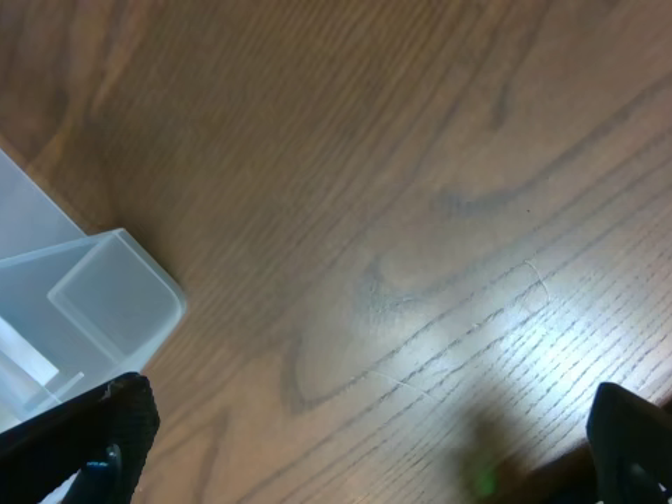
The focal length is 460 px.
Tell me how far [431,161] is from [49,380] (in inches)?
12.17

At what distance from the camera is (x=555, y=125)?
9.08 inches

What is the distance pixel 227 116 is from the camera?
0.26 m

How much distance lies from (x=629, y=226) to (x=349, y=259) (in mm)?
159

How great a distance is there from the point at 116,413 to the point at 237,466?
0.953ft

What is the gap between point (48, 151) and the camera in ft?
0.94

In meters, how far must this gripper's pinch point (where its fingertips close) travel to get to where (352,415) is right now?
0.23

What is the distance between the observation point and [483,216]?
0.828 ft

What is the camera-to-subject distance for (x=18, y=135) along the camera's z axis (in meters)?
0.29

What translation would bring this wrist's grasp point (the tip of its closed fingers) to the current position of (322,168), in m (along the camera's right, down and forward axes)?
(-0.013, -0.082, 0.165)

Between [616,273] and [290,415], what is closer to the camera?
[616,273]

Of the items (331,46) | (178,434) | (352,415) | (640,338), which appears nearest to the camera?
(331,46)

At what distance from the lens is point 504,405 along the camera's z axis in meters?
0.29

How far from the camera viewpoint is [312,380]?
306 millimetres

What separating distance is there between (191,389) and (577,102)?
11.92 inches

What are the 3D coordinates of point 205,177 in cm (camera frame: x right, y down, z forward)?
(-7.7, -4.4, 27.4)

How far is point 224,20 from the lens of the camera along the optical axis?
244mm

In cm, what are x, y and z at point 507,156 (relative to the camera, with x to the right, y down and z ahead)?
(9.3, -5.2, 24.0)

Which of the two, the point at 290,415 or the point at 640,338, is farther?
the point at 290,415

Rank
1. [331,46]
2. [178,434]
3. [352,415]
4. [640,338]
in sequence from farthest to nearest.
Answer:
[178,434], [352,415], [640,338], [331,46]

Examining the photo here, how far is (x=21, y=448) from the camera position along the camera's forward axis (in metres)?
0.07

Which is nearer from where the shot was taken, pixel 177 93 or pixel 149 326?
pixel 177 93

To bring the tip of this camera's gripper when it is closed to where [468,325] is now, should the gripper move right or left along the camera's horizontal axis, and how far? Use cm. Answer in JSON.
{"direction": "right", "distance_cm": 7.6}

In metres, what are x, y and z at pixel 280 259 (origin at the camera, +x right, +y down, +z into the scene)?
(-0.033, 0.005, 0.282)

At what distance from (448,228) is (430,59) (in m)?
0.09

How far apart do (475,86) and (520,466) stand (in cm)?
24.9

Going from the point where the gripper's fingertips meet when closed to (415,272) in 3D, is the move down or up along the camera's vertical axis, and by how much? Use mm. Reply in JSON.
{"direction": "up", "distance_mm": 22}
